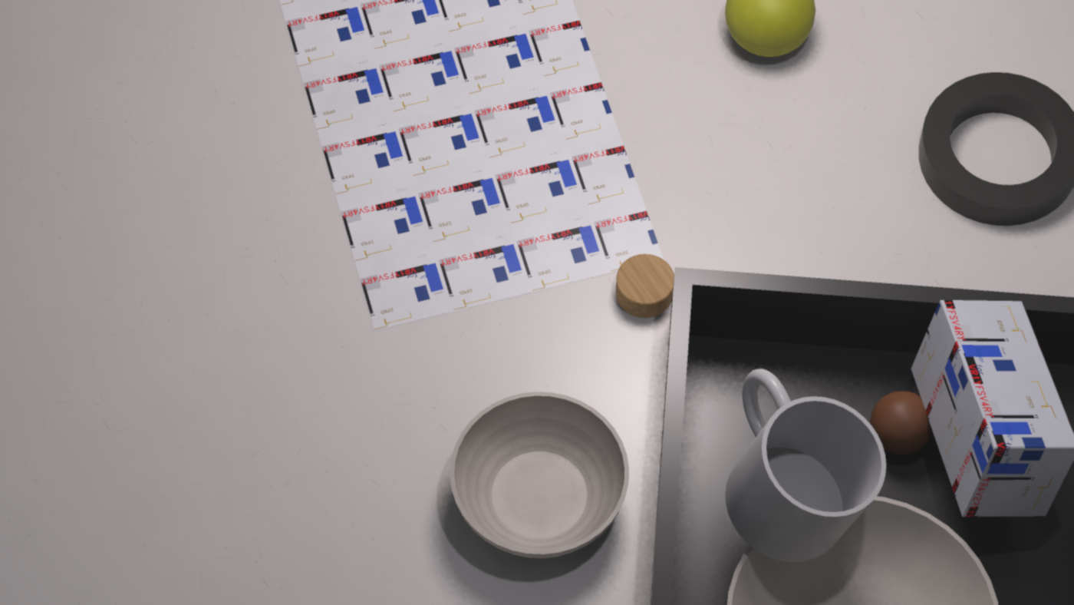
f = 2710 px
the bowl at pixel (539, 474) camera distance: 1.82 metres
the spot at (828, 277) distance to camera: 1.90 metres
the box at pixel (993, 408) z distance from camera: 1.72 metres
